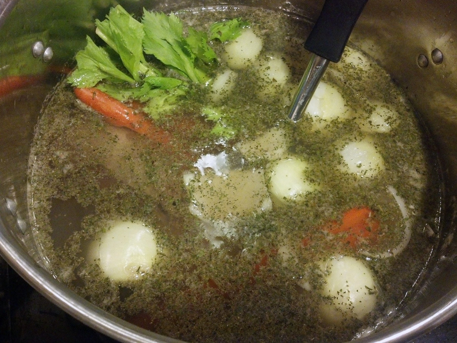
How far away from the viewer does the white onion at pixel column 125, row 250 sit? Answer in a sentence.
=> It's about 41.6 centimeters away.
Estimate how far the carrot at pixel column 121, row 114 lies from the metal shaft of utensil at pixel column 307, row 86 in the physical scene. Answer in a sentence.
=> That's roughly 15.6 centimeters.
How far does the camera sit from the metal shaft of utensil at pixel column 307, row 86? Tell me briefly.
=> 44.8 centimeters from the camera.
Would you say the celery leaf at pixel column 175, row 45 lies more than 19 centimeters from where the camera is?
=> yes
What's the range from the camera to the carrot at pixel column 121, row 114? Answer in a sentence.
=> The camera is 47.0 centimeters from the carrot at pixel column 121, row 114.
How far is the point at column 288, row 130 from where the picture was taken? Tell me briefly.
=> Looks like 47.5 centimeters.
